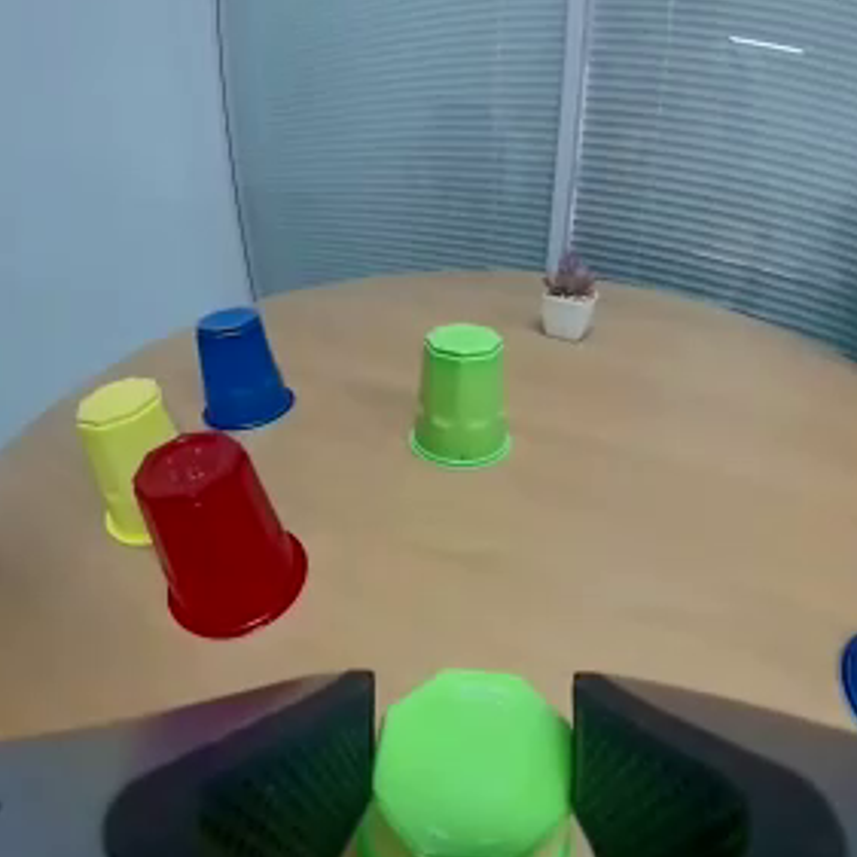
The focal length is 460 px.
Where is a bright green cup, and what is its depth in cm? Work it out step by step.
Position in the image: (465, 394)
Edge pixels: (419, 394), (504, 394)
Size in the image = 504 - 419 = 85 px
Actual size: about 5.6 cm
Depth = focal length * actual size / size in the image = 460 * 5.6 / 85 = 30.3 cm
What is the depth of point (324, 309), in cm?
55.8
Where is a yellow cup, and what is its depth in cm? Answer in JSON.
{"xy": [126, 422], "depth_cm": 21.0}
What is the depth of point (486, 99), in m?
0.868
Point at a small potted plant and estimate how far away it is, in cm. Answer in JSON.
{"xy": [565, 288], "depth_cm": 47.3}
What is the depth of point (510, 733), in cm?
9.3
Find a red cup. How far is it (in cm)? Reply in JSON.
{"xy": [233, 568], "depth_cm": 18.9}
